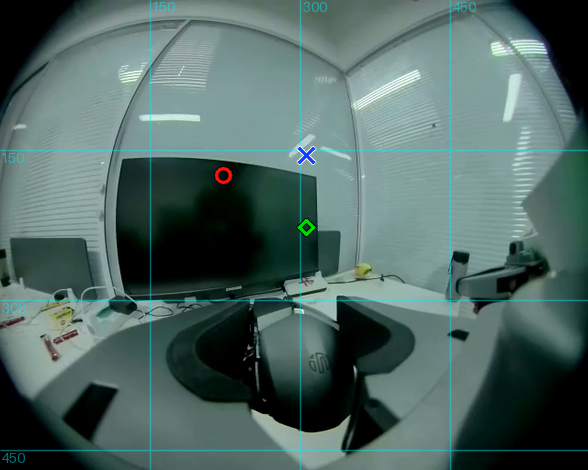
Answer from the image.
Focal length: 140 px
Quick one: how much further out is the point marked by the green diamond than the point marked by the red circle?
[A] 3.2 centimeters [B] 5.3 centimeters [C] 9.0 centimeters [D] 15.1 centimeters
[D]
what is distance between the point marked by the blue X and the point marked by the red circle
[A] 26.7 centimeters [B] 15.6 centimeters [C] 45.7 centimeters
[C]
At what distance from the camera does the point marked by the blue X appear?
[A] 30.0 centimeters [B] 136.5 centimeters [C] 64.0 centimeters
[C]
